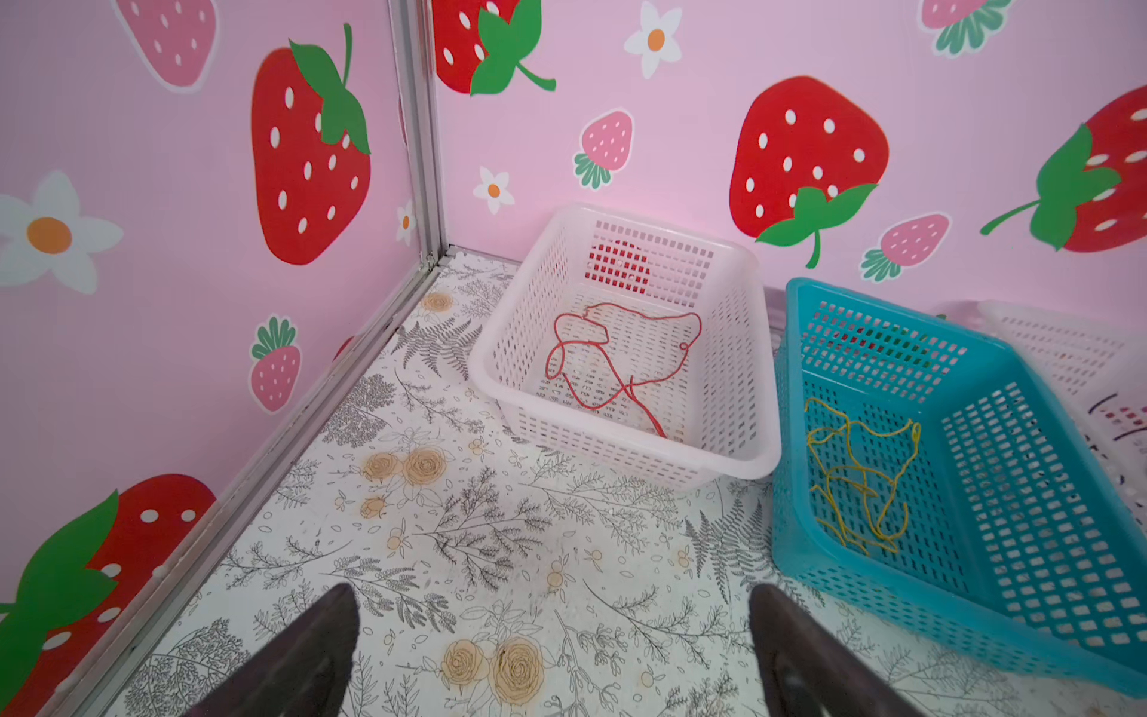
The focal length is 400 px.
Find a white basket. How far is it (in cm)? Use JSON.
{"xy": [639, 264], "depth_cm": 57.1}
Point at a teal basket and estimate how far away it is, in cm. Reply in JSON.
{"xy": [1017, 569], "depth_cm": 35.6}
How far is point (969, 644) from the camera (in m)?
0.305
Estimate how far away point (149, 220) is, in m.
0.270
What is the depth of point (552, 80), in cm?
49.2
